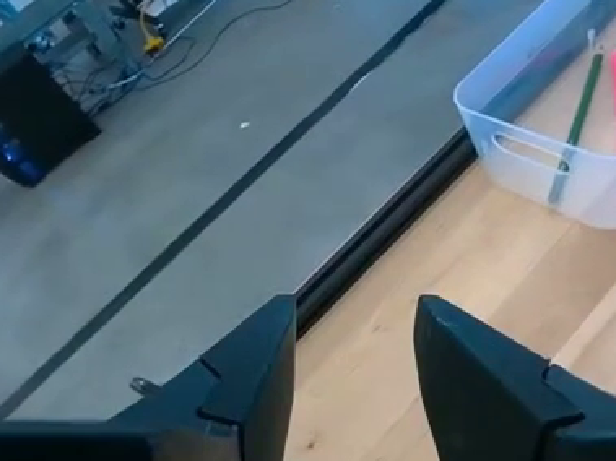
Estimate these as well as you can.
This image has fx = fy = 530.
Q: Could you work out the distance between pixel x=431, y=327 and the green stick near x=581, y=112?
A: 40.5 centimeters
Q: Give the depth of the green stick near x=581, y=112 relative to the camera.
A: 42.5 centimeters
Q: Could you estimate how far pixel x=223, y=213 is from the camera?
A: 194.1 centimeters
Q: Depth check: is pixel x=431, y=327 in front of pixel x=247, y=28 from the camera's point of view? (yes/no)
A: yes
Q: How far into the scene is pixel x=155, y=132, counting from the camera?
A: 250.3 centimeters
